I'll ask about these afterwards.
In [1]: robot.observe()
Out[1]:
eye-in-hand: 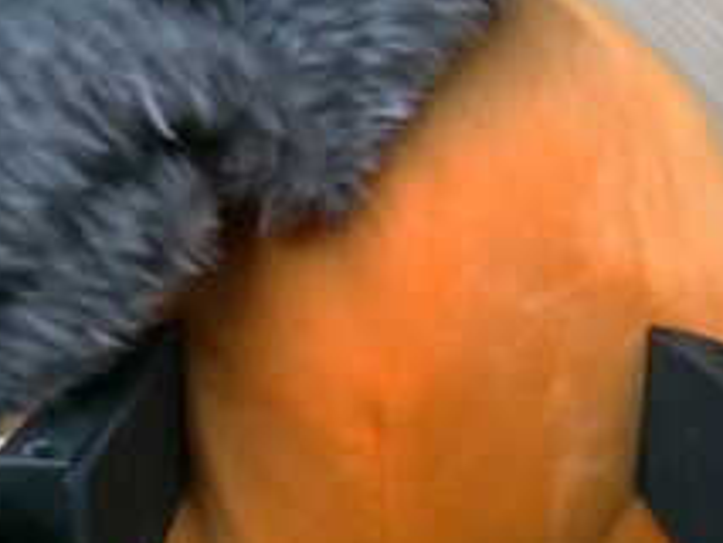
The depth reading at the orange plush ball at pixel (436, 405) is 8.6 cm.
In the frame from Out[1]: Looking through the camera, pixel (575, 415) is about 8.9 cm away.
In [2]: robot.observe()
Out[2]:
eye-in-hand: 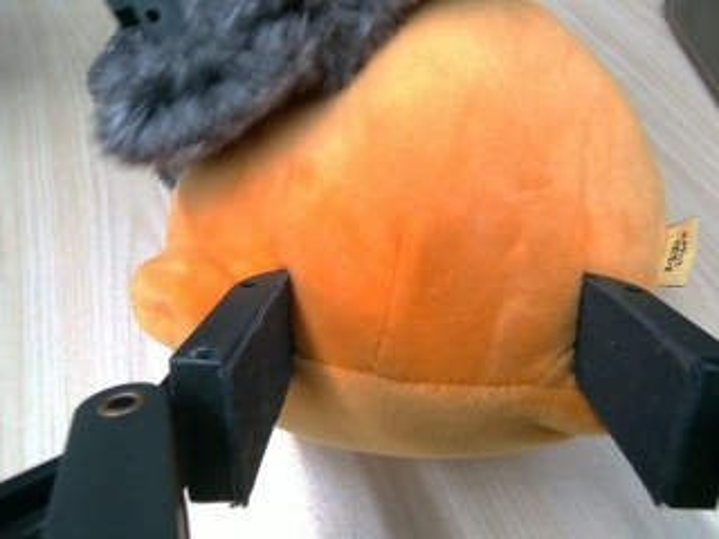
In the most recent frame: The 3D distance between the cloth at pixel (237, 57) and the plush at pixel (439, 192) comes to 4.8 cm.
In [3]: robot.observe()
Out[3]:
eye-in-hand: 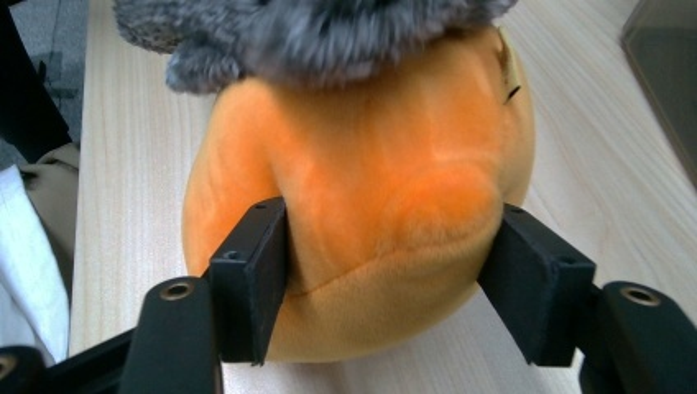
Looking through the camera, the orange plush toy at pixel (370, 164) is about 7.9 cm away.
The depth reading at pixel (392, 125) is 7.8 cm.
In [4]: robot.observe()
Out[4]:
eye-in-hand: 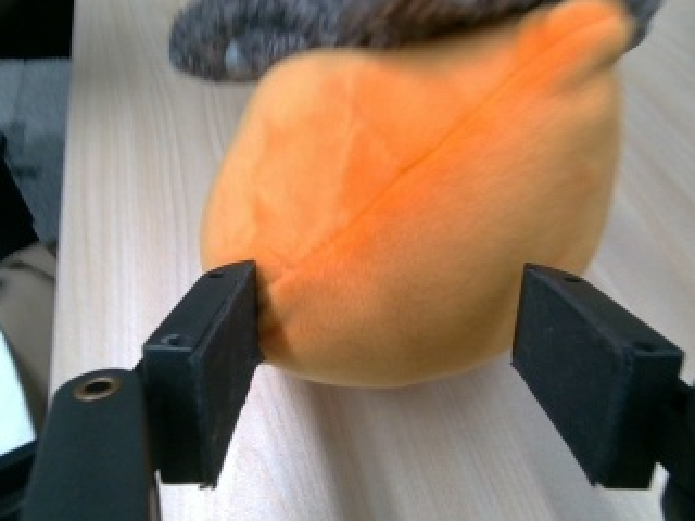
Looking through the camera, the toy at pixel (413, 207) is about 11.2 cm away.
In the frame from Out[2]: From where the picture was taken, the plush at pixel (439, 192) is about 8.9 cm away.
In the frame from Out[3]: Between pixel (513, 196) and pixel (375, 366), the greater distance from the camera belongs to pixel (375, 366).
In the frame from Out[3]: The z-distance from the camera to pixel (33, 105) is 34.9 cm.
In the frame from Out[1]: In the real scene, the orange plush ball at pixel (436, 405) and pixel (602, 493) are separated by 2.4 cm, point to point.
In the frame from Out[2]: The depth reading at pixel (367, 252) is 9.2 cm.
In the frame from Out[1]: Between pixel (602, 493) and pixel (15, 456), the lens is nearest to pixel (15, 456).
